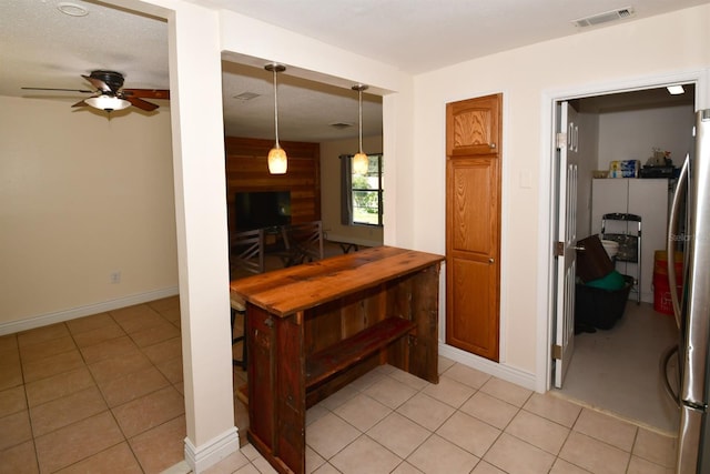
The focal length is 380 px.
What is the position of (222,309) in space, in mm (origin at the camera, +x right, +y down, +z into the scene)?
(-723, 393, 2061)

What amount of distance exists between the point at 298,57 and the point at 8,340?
3.93 m

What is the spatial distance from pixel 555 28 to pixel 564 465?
2.47 m

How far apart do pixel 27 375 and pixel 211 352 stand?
2142mm

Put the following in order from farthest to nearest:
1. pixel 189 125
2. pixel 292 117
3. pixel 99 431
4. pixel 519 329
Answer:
pixel 292 117, pixel 519 329, pixel 99 431, pixel 189 125

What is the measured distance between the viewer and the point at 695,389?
5.14 feet

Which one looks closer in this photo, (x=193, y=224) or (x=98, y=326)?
(x=193, y=224)

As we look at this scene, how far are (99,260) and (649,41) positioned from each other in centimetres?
524

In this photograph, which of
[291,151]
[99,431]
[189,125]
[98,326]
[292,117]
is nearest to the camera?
[189,125]

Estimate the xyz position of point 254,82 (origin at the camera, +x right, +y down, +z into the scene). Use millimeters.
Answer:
(-847, -1301, 3188)

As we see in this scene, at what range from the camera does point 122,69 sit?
2.88 metres

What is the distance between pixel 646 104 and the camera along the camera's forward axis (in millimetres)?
4469

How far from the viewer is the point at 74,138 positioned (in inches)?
158

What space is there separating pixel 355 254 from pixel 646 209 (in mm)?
3787

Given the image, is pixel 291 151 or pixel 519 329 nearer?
pixel 519 329

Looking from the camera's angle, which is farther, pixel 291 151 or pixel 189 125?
pixel 291 151

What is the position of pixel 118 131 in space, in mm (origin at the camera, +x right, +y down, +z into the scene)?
(-2691, -1197, 4293)

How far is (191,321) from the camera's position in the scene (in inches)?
76.0

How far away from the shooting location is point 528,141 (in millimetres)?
2637

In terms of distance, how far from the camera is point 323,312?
2.58 metres

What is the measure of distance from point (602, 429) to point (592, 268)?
1.91 meters

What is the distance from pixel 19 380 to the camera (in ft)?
9.66

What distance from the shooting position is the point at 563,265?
2723 millimetres
